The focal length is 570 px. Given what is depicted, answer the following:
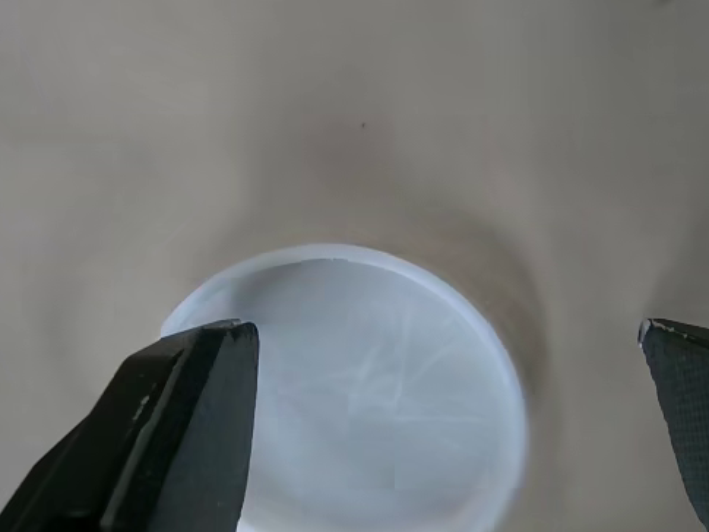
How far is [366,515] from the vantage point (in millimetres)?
112

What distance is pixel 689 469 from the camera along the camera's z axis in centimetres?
8.3

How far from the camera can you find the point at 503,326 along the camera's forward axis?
102 mm

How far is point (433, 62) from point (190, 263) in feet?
0.187

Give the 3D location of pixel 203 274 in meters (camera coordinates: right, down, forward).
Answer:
(-0.028, 0.002, 0.110)

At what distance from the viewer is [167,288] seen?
112mm

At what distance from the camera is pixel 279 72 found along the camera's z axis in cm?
9.9

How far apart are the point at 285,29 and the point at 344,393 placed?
2.54 inches

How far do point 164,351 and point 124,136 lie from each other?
0.157ft

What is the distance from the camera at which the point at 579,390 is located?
10.2 cm

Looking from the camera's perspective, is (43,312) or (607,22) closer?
(607,22)

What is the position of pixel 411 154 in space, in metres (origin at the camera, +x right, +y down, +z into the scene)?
(0.010, -0.019, 0.099)

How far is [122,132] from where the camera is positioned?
106 millimetres

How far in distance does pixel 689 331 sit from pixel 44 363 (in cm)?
11.9

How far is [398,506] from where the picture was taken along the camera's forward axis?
110 millimetres

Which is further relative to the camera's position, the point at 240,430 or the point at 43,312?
the point at 43,312

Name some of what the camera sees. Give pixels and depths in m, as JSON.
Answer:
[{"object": "round white lid", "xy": [364, 417], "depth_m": 0.107}]
